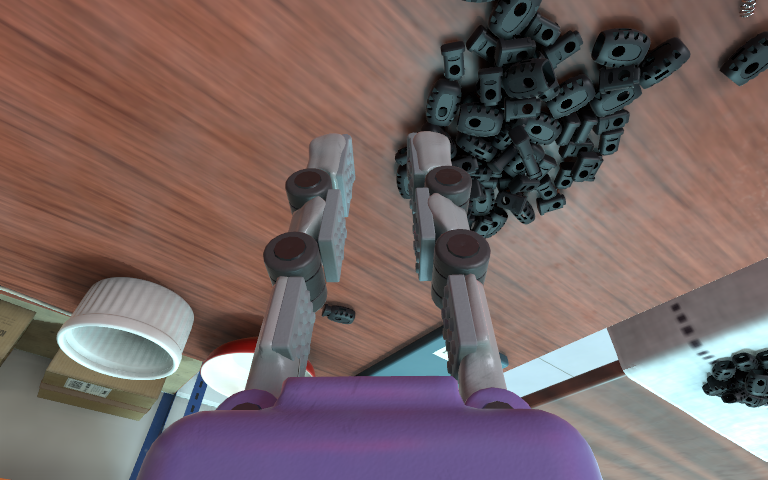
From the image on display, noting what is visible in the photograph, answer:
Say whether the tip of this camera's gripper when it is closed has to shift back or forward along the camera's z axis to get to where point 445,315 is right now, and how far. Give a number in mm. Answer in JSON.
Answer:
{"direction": "back", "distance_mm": 32}

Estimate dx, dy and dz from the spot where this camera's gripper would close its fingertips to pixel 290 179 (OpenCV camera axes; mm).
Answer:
(-25, 1, -14)

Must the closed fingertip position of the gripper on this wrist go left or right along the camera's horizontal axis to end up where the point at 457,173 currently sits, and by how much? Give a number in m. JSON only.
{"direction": "right", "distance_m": 0.022}

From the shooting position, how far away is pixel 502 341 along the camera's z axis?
1.294 ft

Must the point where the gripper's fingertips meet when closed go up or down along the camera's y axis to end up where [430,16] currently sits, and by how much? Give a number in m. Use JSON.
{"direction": "up", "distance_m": 0.085}

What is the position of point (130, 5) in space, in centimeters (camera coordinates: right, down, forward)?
(-11.7, -10.8, 19.1)

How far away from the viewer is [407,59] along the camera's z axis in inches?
8.13

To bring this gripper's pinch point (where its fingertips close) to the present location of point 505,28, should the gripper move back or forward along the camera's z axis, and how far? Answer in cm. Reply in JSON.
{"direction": "forward", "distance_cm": 5.7}

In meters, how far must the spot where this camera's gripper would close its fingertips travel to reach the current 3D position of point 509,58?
0.110

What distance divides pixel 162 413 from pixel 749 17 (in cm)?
182.1

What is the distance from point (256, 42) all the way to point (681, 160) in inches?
9.73

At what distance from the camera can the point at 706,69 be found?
0.207 metres

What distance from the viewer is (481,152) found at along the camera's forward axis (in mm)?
228

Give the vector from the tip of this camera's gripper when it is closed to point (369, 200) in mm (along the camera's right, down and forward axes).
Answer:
(-8, -8, 143)

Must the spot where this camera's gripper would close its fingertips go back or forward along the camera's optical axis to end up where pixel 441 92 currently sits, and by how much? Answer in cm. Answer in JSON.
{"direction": "forward", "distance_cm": 7.8}

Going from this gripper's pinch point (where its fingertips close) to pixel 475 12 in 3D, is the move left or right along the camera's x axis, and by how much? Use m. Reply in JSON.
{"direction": "right", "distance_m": 0.043}

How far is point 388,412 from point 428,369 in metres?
0.370

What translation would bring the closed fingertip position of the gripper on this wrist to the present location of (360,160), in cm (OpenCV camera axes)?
(-1.3, -3.0, 12.1)

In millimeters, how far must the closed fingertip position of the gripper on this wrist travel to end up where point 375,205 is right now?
146

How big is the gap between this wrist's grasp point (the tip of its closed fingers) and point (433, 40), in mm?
108
